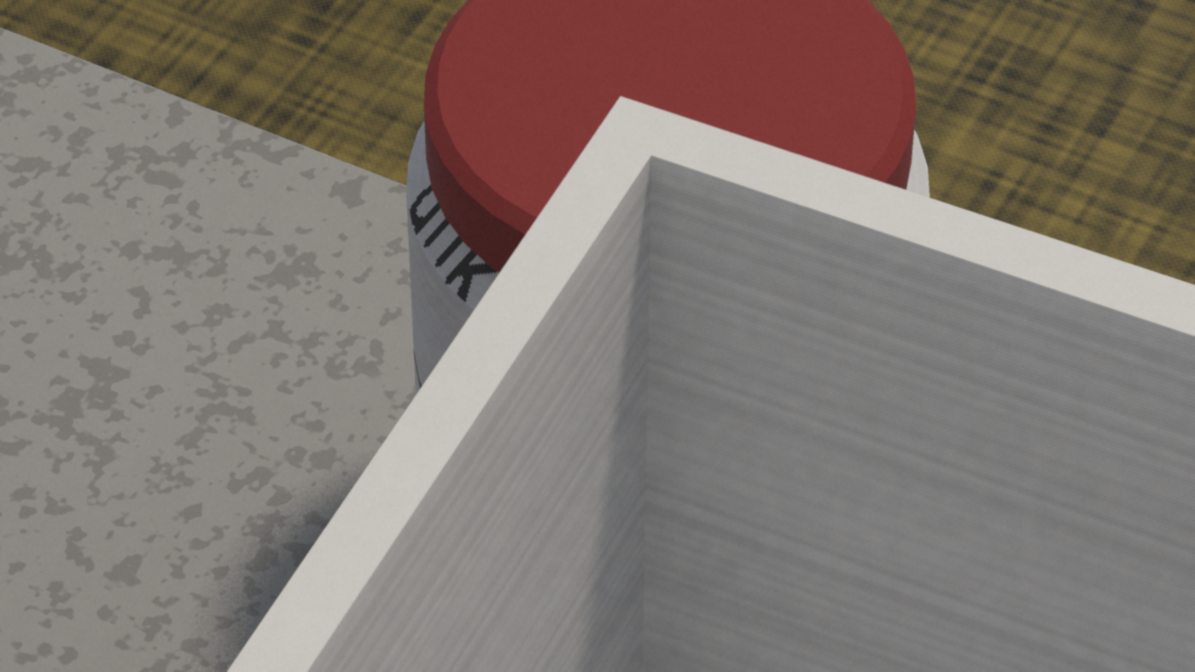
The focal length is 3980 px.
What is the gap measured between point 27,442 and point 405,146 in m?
0.934

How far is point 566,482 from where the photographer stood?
0.487 metres

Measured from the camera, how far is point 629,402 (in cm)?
50.1

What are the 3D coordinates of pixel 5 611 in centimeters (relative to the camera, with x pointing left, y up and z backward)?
(9.6, -4.5, -64.7)

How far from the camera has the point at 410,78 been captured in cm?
162.8

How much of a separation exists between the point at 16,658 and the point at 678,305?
189 mm

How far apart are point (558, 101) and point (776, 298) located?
90 millimetres

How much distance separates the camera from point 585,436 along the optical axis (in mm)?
488

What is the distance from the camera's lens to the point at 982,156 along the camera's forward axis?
1598mm

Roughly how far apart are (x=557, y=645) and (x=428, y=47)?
1147 millimetres

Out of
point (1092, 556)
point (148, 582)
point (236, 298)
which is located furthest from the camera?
point (236, 298)

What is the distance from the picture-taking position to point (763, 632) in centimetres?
53.1

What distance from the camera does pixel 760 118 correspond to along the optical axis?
1.846 ft

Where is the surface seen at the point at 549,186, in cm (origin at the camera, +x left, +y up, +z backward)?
(0.7, 2.1, -55.3)

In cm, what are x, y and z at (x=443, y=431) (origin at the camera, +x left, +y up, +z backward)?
(1.7, -1.1, -44.6)

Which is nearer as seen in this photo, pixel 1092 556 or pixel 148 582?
pixel 1092 556

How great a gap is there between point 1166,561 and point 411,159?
0.149 metres

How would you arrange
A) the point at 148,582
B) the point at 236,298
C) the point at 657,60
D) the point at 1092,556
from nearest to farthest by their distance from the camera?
the point at 1092,556 < the point at 657,60 < the point at 148,582 < the point at 236,298

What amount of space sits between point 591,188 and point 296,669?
0.079 meters

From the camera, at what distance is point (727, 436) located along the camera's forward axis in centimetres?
50.6

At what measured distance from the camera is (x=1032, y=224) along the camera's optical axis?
157.2 centimetres

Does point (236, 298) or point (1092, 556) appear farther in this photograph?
point (236, 298)
